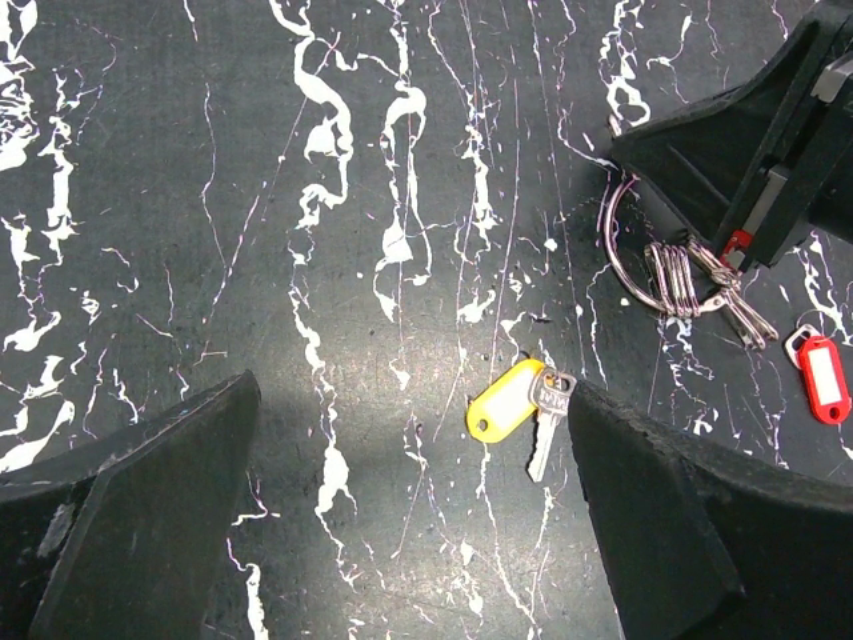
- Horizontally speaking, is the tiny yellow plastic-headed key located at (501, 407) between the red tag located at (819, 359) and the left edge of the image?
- yes
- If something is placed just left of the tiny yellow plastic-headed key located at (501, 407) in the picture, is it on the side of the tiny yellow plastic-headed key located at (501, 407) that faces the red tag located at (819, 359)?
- no
